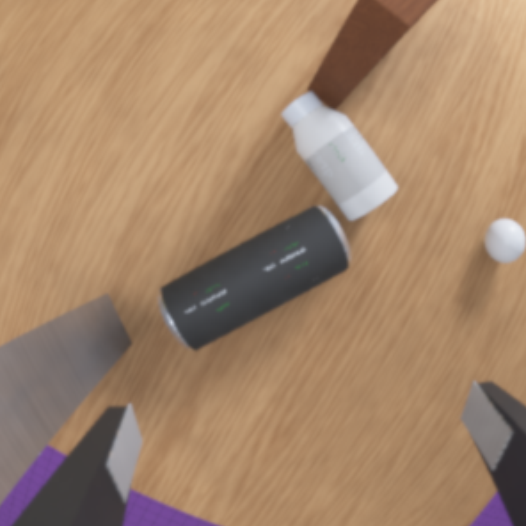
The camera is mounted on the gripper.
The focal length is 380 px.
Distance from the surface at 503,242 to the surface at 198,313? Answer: 10.2 inches
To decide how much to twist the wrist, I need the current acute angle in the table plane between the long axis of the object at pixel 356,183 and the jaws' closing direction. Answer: 54°
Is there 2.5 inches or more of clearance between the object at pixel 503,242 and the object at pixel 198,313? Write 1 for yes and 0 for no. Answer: 1
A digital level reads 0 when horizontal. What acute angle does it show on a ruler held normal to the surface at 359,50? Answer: 0°
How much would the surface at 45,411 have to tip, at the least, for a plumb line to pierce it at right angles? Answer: 90°
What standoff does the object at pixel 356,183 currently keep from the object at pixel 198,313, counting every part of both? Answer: 0.5 inches
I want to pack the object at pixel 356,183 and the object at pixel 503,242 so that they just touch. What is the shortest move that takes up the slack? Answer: 4.1 inches
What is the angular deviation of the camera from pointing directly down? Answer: 6°
